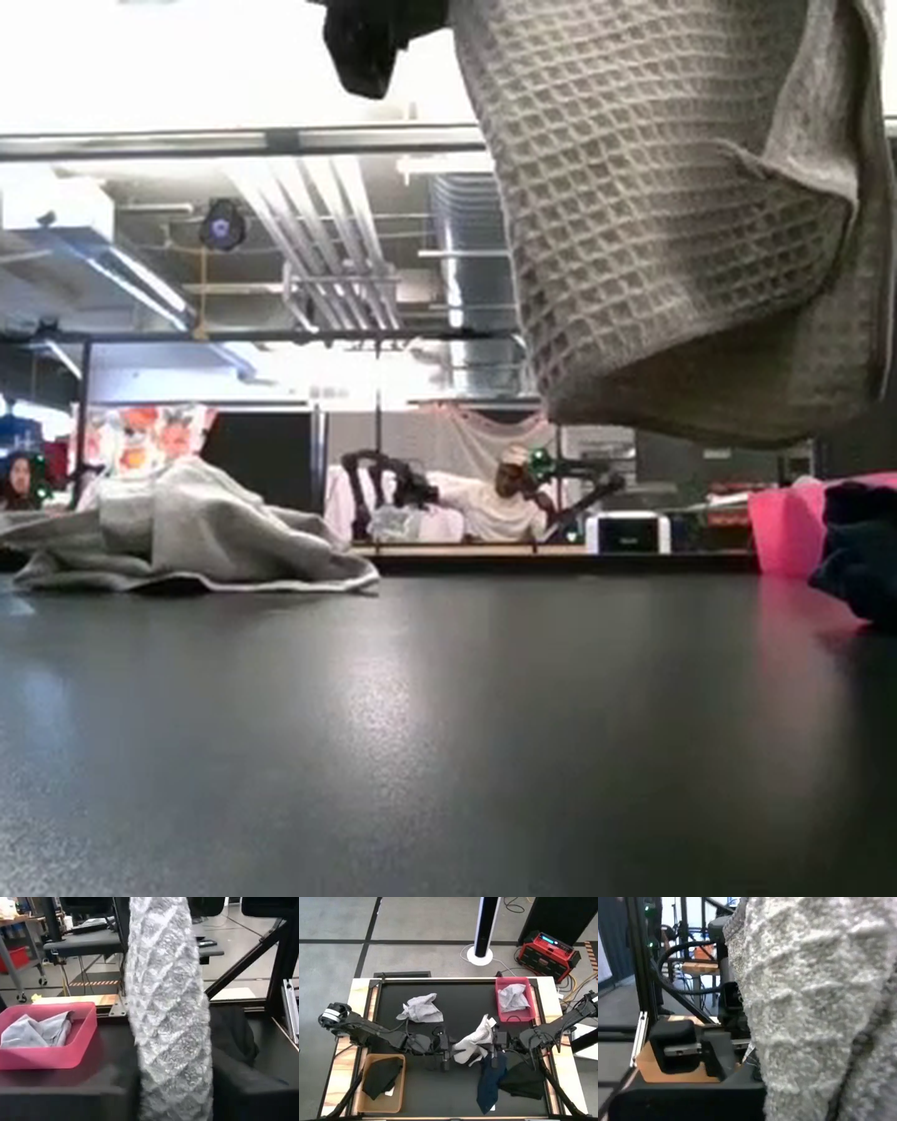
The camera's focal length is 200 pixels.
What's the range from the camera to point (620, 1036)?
roughly 25.7 inches
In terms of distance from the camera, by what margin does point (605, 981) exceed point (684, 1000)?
roughly 99.4 inches
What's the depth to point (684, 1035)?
roughly 8.0 inches
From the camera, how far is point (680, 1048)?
roughly 8.2 inches
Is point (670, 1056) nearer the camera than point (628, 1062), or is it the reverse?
point (670, 1056)
